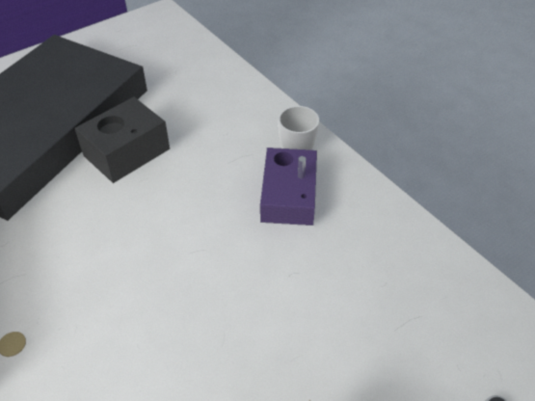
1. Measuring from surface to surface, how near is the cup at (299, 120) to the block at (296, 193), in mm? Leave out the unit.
10
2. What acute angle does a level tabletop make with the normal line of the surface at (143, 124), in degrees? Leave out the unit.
90
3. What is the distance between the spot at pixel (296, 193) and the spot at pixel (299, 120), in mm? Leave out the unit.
118
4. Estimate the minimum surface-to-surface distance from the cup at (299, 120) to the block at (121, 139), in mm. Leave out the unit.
124
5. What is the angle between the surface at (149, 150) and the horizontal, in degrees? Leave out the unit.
90
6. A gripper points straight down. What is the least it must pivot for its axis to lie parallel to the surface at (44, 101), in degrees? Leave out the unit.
90
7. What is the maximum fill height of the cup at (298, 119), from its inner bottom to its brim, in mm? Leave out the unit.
38
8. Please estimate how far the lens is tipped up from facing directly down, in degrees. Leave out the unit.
41
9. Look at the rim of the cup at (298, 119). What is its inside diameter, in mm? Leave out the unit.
42
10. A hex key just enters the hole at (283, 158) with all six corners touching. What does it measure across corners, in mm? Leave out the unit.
22
